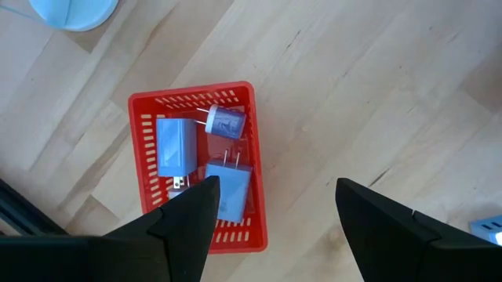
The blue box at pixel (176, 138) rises 0.052 metres from the tabletop.
